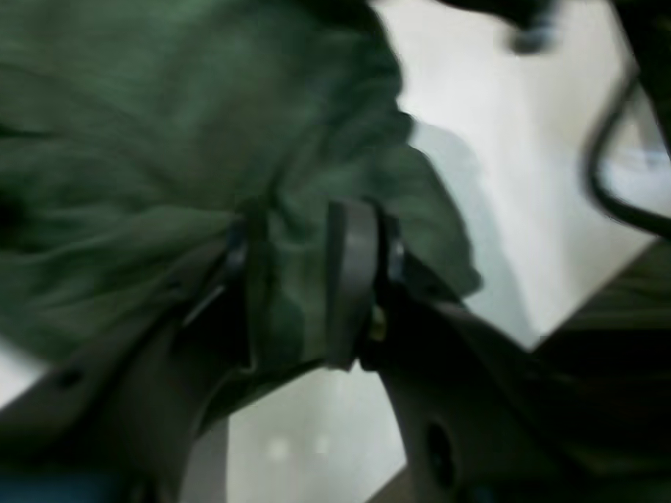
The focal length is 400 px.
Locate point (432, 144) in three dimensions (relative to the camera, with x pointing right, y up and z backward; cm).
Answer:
(6.9, 7.7, -29.3)

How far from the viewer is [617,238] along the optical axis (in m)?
0.414

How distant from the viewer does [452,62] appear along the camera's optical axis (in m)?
0.329

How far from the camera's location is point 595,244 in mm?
385

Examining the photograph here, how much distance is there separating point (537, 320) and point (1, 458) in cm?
32.8

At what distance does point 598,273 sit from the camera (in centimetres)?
37.7

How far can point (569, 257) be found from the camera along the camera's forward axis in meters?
0.353

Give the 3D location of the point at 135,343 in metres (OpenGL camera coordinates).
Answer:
(-0.034, -0.015, -0.065)

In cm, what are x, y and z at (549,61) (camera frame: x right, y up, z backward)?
(22.0, 19.6, -42.2)

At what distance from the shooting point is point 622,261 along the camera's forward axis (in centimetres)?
41.0

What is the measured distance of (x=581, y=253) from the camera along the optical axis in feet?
1.207

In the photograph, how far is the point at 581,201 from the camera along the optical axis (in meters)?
0.389

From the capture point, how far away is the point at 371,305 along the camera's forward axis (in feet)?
0.303
